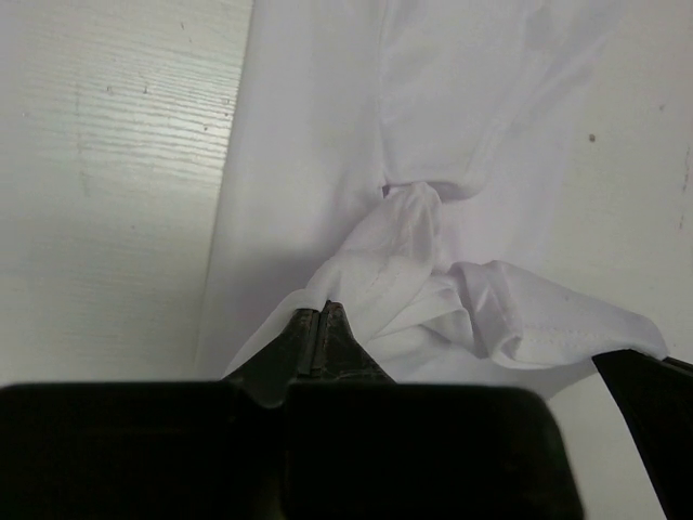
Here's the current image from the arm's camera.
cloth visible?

Yes.

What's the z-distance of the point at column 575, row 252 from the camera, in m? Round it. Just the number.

0.33

